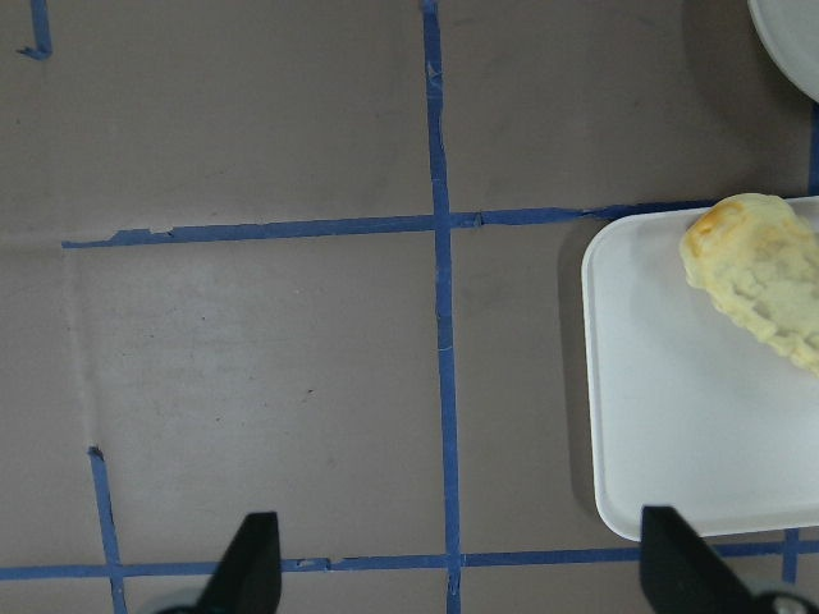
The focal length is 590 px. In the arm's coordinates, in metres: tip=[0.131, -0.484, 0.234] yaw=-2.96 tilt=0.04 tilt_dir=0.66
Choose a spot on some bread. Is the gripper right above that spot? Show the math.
Bread: pixel (749, 252)
Where the gripper would land: (442, 355)
Gap right in the image ≈ 0.174 m
Gap up in the image ≈ 0.068 m
Image right, in the arm's axes = (cos(yaw), sin(yaw)) = (cos(-2.96), sin(-2.96)) = (-0.984, -0.181)
Image up, in the arm's axes = (-sin(yaw), cos(yaw)) = (0.181, -0.984)
Move = gap right × image right + gap up × image up = 0.174 × (-0.984, -0.181) + 0.068 × (0.181, -0.984) = (-0.159, -0.098) m
Target = tip + move = (0.131, -0.484) + (-0.159, -0.098) = (-0.028, -0.582) m
Distance to move = √((-0.159)² + (-0.098)²) = 0.187 m
Lined up (within 0.02 m)? 0.187 ≥ 0.02, so no
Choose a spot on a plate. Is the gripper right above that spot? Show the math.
Plate: pixel (707, 418)
Where the gripper would land: (442, 355)
Gap right in the image ≈ 0.177 m
Gap up in the image ≈ -0.046 m
Image right, in the arm's axes = (cos(yaw), sin(yaw)) = (cos(-2.96), sin(-2.96)) = (-0.984, -0.181)
Image up, in the arm's axes = (-sin(yaw), cos(yaw)) = (0.181, -0.984)
Move = gap right × image right + gap up × image up = 0.177 × (-0.984, -0.181) + (-0.046) × (0.181, -0.984) = (-0.182, 0.013) m
Target = tip + move = (0.131, -0.484) + (-0.182, 0.013) = (-0.051, -0.471) m
Distance to move = √((-0.182)² + 0.013²) = 0.182 m
Lined up (within 0.02 m)? 0.182 ≥ 0.02, so no
